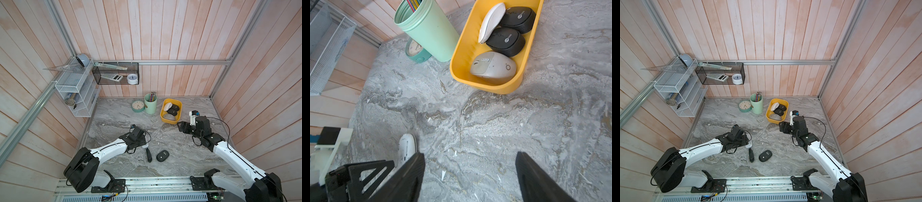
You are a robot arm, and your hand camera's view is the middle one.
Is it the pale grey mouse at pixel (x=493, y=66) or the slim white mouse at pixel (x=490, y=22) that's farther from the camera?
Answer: the slim white mouse
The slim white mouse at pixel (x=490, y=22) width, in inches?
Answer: 1.5 inches
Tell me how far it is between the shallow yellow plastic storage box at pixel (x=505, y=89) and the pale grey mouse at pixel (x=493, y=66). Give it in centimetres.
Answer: 5.8 centimetres
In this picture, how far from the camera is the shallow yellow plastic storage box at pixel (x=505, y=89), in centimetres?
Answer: 23.6 centimetres
